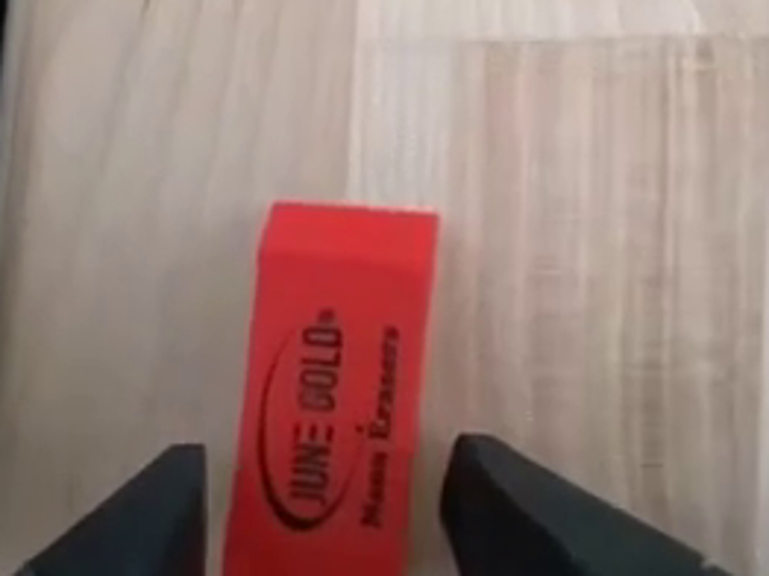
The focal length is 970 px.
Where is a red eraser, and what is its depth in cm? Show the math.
Position in the image: (333, 427)
Opposite edges: (241, 413), (419, 434)
Size in pixels = sqrt((419 - 241)**2 + (434 - 413)**2) = 179 px
Real size ~ 1.7 cm
Distance from the camera = focal length * real size / size in pixels = 970 * 1.7 / 179 = 9.2 cm
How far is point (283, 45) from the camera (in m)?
0.10
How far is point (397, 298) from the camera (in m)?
0.09
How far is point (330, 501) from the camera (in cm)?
9.2
